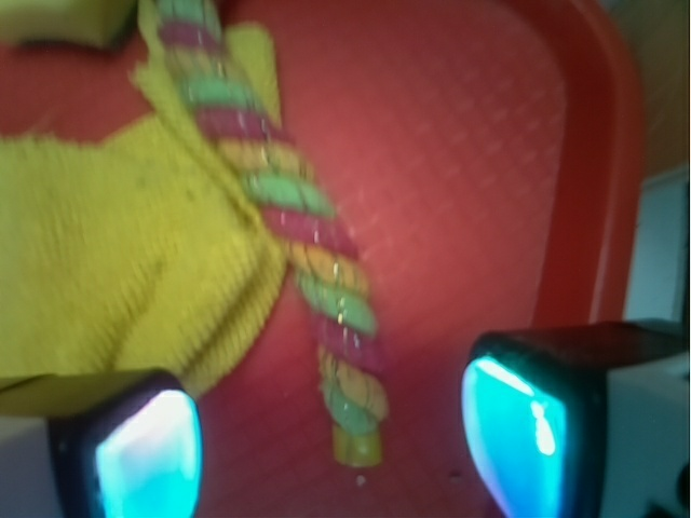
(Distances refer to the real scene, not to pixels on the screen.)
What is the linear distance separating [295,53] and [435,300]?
9.0 centimetres

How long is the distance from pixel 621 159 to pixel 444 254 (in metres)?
0.061

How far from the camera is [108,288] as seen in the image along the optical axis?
97 millimetres

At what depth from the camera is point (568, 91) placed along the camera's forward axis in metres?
0.114

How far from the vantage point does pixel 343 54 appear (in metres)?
0.113

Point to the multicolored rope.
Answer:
(301, 242)

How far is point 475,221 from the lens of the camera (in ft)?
0.356

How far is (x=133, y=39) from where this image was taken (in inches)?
4.39

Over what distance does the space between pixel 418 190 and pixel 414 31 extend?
0.055 meters

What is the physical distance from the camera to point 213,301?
0.091m

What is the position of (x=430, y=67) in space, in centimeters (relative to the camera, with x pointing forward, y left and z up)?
(11.4, -3.3, 6.4)

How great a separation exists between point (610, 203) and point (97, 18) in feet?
0.545

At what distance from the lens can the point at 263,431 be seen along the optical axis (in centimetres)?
10.2

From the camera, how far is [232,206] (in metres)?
0.099

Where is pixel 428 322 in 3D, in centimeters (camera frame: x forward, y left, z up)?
(10.6, -3.0, -1.7)
